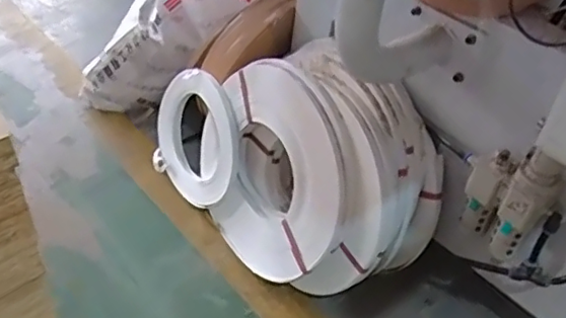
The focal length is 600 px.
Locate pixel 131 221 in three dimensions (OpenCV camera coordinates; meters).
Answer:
(-0.315, 0.130, 1.248)

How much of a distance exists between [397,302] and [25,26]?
1283mm

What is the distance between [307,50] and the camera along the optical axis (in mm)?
1135

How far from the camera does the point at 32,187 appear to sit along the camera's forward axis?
130.4 cm

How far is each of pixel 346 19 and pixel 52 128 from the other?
930mm

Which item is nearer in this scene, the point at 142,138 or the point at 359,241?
the point at 359,241

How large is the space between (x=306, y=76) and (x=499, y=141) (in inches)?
13.26

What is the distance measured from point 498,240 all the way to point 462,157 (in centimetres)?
14.2

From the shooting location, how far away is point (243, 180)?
1188mm

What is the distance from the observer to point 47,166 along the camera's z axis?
1.353m

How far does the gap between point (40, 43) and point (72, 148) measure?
1.401 ft

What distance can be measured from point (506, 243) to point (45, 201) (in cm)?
92.1

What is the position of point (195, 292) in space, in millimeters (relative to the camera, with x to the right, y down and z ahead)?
(-164, 249, 1123)

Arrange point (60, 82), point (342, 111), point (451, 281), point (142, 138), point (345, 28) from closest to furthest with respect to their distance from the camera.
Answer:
1. point (345, 28)
2. point (342, 111)
3. point (451, 281)
4. point (142, 138)
5. point (60, 82)

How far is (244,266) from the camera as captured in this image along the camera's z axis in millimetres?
1179

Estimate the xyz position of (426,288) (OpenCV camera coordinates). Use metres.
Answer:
(0.286, 0.258, 1.199)

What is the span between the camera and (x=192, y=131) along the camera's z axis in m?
1.462

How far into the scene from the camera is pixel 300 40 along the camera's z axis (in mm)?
1184

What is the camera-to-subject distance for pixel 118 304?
1.094 m

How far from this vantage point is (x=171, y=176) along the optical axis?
1.329 metres

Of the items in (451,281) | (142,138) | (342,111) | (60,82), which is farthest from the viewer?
(60,82)

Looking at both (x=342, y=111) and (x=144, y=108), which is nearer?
(x=342, y=111)

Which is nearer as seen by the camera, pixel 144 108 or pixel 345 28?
pixel 345 28
